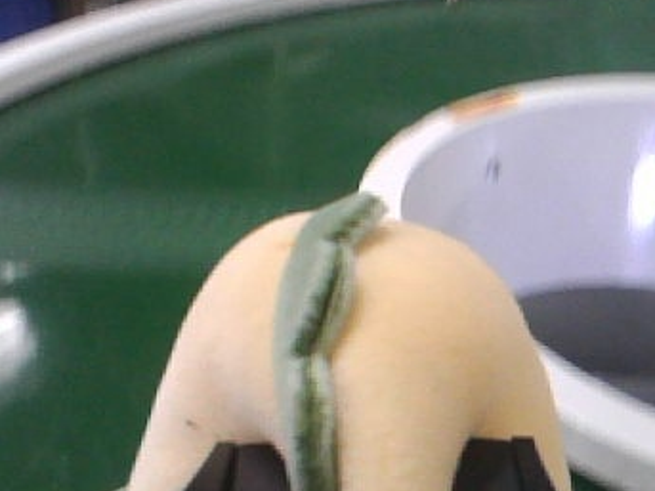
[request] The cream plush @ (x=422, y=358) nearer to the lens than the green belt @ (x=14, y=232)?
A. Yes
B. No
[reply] A
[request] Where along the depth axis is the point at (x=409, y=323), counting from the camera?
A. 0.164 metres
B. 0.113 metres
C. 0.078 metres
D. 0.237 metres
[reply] B
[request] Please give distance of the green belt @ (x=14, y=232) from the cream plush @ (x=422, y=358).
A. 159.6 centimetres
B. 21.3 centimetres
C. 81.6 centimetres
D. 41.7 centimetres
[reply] C
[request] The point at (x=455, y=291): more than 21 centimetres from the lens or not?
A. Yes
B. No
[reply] B
